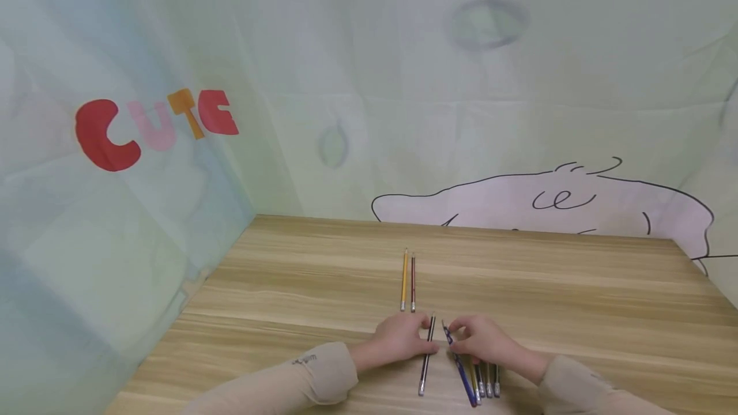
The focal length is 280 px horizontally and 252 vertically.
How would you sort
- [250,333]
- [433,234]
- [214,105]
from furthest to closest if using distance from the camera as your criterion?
[433,234], [214,105], [250,333]

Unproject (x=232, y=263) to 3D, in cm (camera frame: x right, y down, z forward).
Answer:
(-31.9, 13.4, 60.8)

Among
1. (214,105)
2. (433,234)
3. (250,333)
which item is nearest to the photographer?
(250,333)

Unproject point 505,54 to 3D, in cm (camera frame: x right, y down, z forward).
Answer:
(19.3, -26.2, 43.4)

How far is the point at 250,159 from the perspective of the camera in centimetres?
63.2

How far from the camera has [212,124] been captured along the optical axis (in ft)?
1.858

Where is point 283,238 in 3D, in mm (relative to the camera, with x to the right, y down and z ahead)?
(-229, 80, 666)

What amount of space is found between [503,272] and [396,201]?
0.922 ft

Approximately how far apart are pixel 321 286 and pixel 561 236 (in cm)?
55.0

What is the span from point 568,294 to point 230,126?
75.2 cm

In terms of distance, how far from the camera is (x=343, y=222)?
713 mm

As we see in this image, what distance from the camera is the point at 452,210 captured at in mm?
663

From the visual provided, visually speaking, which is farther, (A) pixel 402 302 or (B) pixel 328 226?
(B) pixel 328 226

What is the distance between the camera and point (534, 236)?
65.6 centimetres

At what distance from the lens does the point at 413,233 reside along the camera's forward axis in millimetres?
674

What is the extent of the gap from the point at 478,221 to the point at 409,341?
376mm

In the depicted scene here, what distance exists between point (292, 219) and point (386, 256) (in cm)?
27.2

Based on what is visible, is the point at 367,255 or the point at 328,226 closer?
the point at 367,255

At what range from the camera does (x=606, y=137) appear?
486mm

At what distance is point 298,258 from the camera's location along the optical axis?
0.615 meters

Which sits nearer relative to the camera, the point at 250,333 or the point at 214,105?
the point at 250,333

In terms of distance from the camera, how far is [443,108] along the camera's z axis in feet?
1.599

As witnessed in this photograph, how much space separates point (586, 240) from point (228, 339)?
0.756m
